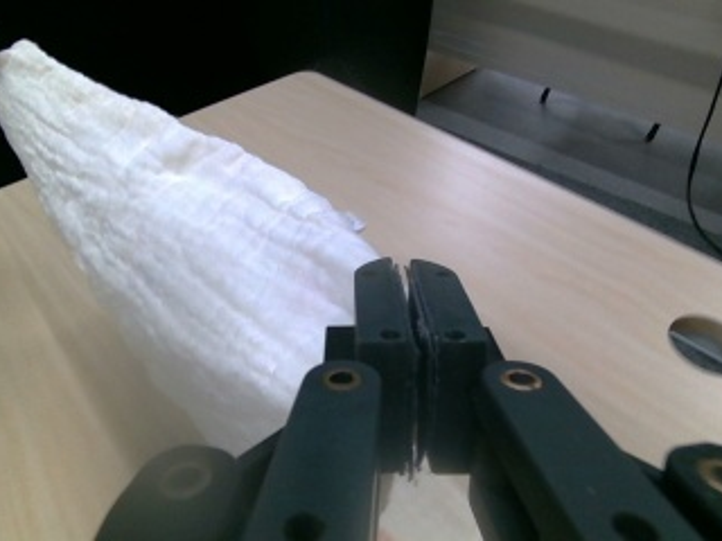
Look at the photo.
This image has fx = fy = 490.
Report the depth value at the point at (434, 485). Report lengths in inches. 10.6 inches.
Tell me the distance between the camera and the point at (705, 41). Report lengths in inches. 43.1 inches.
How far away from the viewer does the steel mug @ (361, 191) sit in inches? This image doesn't seem to have a steel mug in it.
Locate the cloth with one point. (186, 260)
